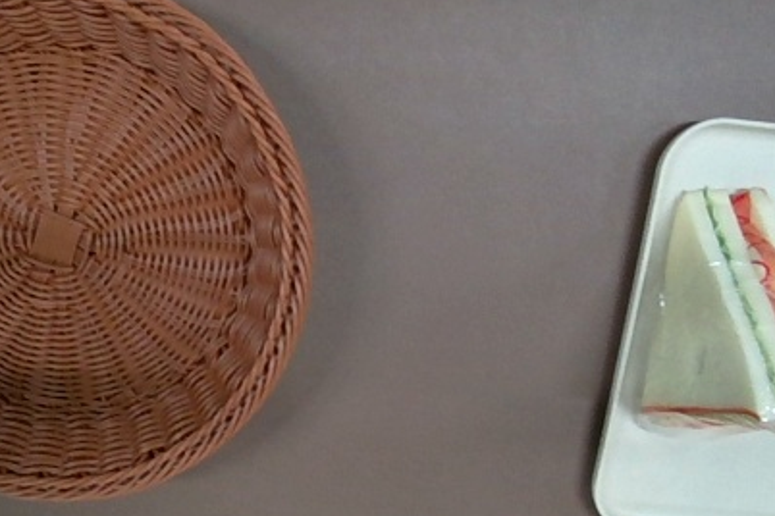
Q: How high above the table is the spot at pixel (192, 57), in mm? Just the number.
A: 53
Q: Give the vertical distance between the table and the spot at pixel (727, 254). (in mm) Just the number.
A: 40
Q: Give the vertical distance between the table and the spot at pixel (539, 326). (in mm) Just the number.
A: 0
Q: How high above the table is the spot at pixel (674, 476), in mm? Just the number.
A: 0
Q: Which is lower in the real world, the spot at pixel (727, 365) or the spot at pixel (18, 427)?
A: spot at pixel (18, 427)
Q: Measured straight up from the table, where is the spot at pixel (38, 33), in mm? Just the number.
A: 24
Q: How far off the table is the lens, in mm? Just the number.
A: 452
